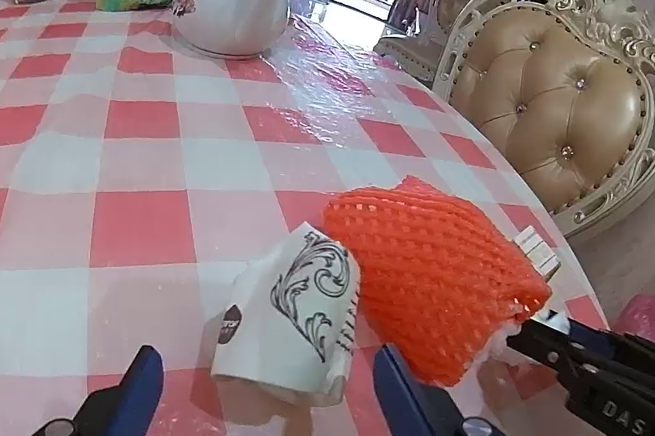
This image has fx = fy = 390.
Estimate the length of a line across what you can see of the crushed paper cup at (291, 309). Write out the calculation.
Physical size ≈ 4.6 cm
Opposite edges: (231, 292), (354, 328)
Size in the image = √((354 − 231)² + (328 − 292)²) = 128 px
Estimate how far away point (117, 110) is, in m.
0.28
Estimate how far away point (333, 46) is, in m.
0.52
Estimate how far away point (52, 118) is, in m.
0.26
